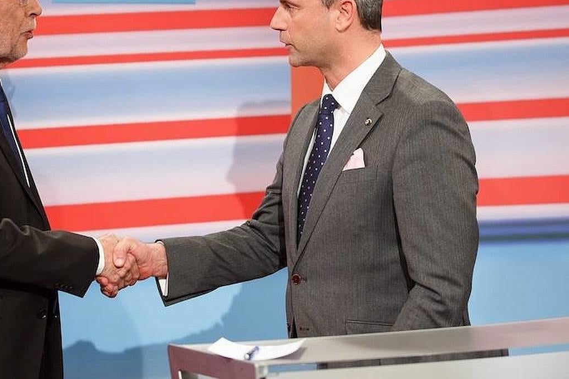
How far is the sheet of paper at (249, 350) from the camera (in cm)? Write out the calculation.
Opposite edges: (207, 347), (298, 350)
Real size ~ 14.0 cm
Size in pixels = sqrt((298 - 207)**2 + (350 - 347)**2) = 91 px
Focal length ~ 2260 px
Distance from the camera = focal length * real size / size in pixels = 2260 * 14.0 / 91 = 347.7 cm
